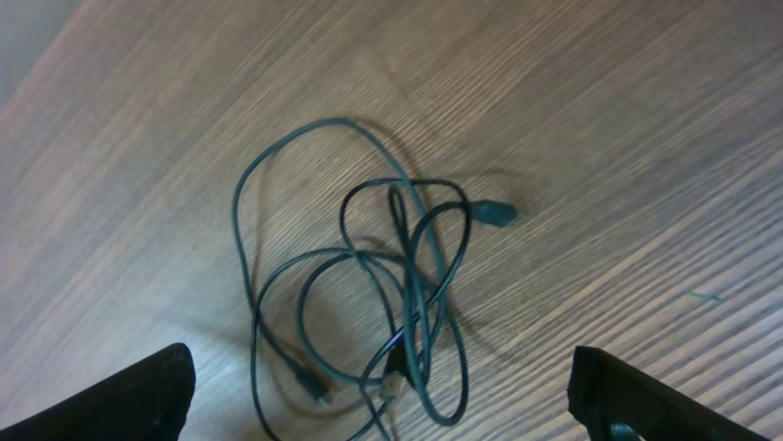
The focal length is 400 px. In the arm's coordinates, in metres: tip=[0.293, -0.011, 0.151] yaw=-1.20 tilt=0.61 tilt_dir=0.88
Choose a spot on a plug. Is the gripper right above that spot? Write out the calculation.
Plug: pixel (496, 213)
Where the gripper would land: (472, 300)
Error right in the picture: about 0.015 m
Error up in the picture: about 0.054 m
Picture right, in the arm's axes = (cos(yaw), sin(yaw)) = (cos(-1.20), sin(-1.20)) = (0.362, -0.932)
Picture up, in the arm's axes = (-sin(yaw), cos(yaw)) = (0.932, 0.362)
Move = error right * picture right + error up * picture up = 0.015 * (0.362, -0.932) + 0.054 * (0.932, 0.362) = (0.056, 0.006) m
Target = tip + move = (0.293, -0.011) + (0.056, 0.006) = (0.349, -0.005) m
Distance to move = sqrt(0.056^2 + 0.006^2) = 0.056 m
Lined up (within 0.02 m)? 0.056 >= 0.02, so no
